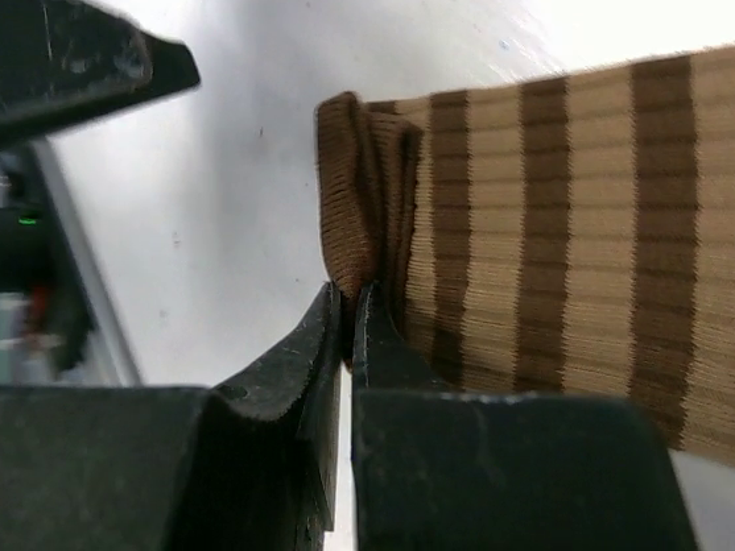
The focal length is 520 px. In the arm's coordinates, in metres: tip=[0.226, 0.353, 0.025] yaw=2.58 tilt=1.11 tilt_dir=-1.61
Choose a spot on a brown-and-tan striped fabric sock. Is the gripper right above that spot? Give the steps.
Brown-and-tan striped fabric sock: pixel (594, 247)
Spot straight below the gripper: (376, 294)
Error right in the image ≈ 0.065 m
Error up in the image ≈ 0.015 m
Image right, in the arm's axes = (cos(yaw), sin(yaw)) = (cos(2.58), sin(2.58)) = (-0.846, 0.533)
Image up, in the arm's axes = (-sin(yaw), cos(yaw)) = (-0.533, -0.846)
Move = error right * image right + error up * image up = 0.065 * (-0.846, 0.533) + 0.015 * (-0.533, -0.846) = (-0.063, 0.022) m
New position = tip + move = (0.226, 0.353) + (-0.063, 0.022) = (0.163, 0.375) m
Distance to move = sqrt((-0.063)^2 + 0.022^2) = 0.067 m
Lined up (within 0.02 m)? 0.067 >= 0.02, so no
